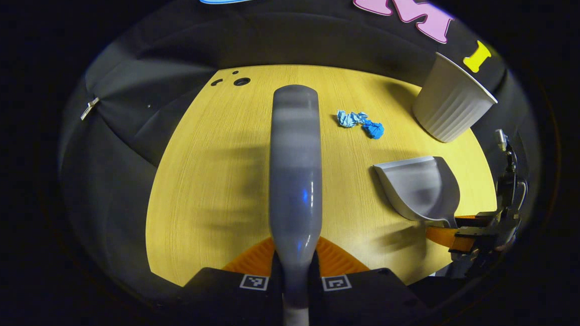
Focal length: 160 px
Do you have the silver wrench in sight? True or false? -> false
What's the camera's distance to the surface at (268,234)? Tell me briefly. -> About 21.4 cm from the camera.
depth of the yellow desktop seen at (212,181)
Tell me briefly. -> Roughly 25.9 cm from the viewpoint.
